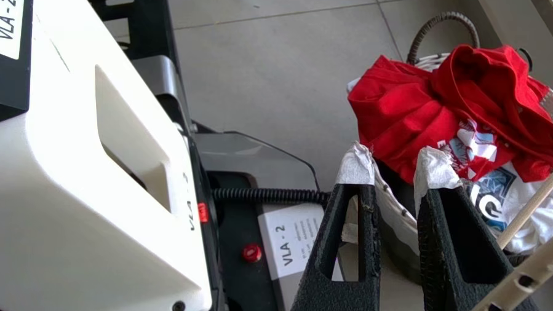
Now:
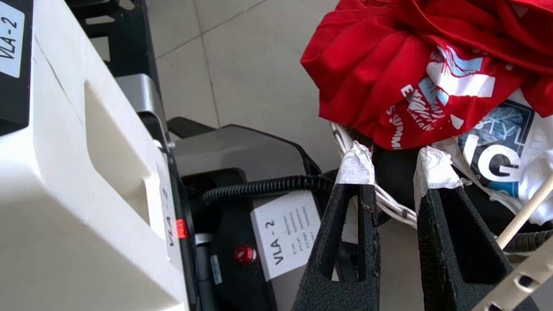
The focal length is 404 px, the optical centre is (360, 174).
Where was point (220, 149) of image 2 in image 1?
[230, 152]
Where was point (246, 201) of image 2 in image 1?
[255, 205]
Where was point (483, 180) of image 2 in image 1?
[483, 217]
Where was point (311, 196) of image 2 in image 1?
[321, 209]
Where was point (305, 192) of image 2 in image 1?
[316, 205]
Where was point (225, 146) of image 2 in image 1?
[232, 151]
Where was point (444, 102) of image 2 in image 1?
[471, 158]
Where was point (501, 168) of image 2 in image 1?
[492, 211]
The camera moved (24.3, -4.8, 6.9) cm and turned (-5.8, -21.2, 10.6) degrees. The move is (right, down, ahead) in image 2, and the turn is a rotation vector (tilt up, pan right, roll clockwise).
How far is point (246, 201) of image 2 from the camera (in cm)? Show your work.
Same point in image 1: (255, 205)
Lens distortion: small
Without the rotation = (255, 205) rotated by (5.8, 21.2, -10.6) degrees = (410, 168)
Shift in x = 410 − 246 = 164 px
Pixels from centre = 410 − 360 = 50 px
Depth = (focal length × move right − pixels from centre × move ahead) / shift = (404 × 24.3 − 50 × 6.9) / 164 = (9817.2 − 345) / 164 = 9472.2 / 164 = 57.8 cm
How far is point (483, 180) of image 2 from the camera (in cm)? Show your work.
Same point in image 1: (483, 217)
Lens distortion: small
Without the rotation = (483, 217) rotated by (5.8, 21.2, -10.6) degrees = (679, 136)
Shift in x = 679 − 483 = 196 px
Pixels from centre = 679 − 360 = 319 px
Depth = (focal length × move right − pixels from centre × move ahead) / shift = (404 × 24.3 − 319 × 6.9) / 196 = (9817.2 − 2201.1) / 196 = 7616.1 / 196 = 38.9 cm
